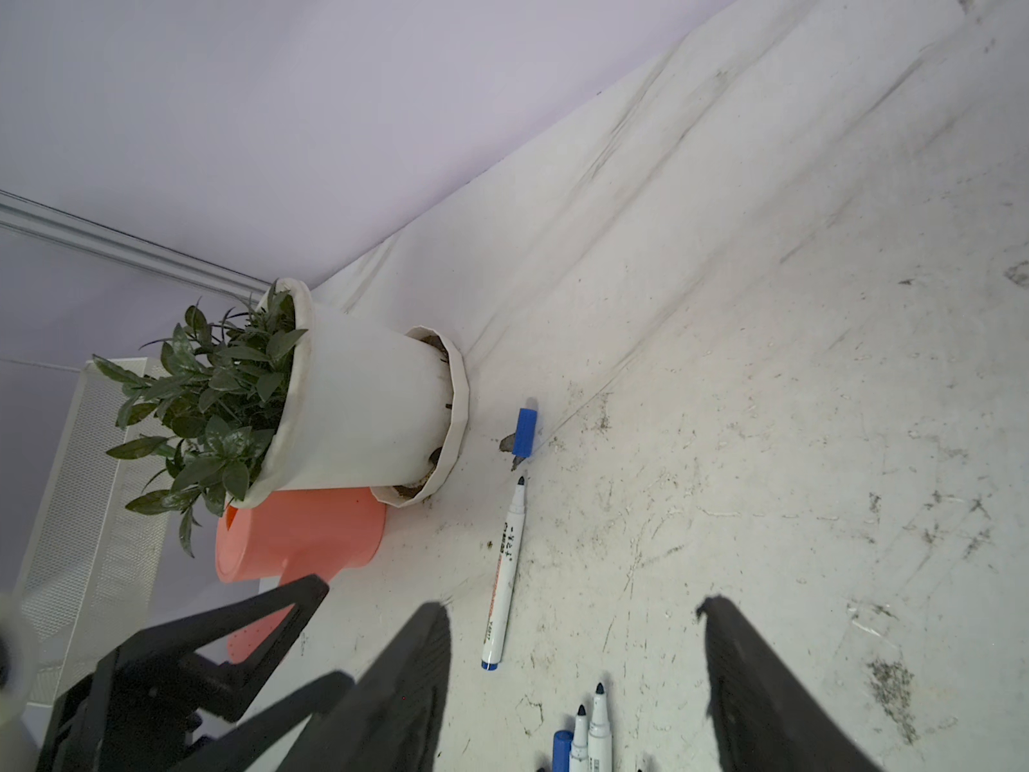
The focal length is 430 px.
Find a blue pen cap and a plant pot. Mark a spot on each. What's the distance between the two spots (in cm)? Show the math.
Blue pen cap: pixel (523, 443), depth ≈ 32.9 cm
Plant pot: pixel (378, 395), depth ≈ 33.9 cm
Gap in the image plane ≈ 12.0 cm
Depth gap = 33.9 - 32.9 = 1.0 cm
Straight-line distance = sqrt(gap in the image plane^2 + depth gap^2) = sqrt(12.0^2 + 1.0^2) = 12.0 cm
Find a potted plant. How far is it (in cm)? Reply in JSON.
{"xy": [301, 397], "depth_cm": 28.5}
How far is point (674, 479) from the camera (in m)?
0.258
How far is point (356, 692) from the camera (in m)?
0.069
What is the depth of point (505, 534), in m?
0.324
